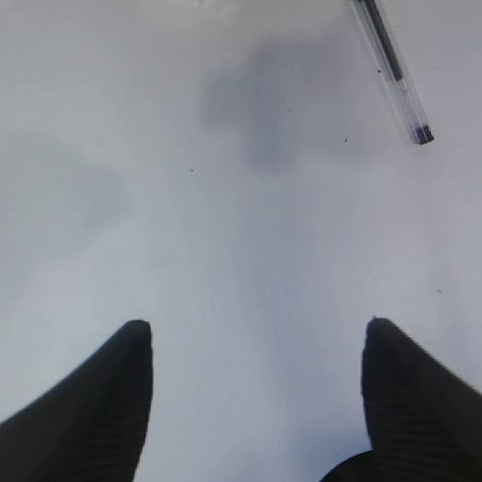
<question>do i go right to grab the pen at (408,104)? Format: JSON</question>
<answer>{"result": true}</answer>
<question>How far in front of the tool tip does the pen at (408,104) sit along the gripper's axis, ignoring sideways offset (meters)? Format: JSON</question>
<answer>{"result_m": 0.173}</answer>
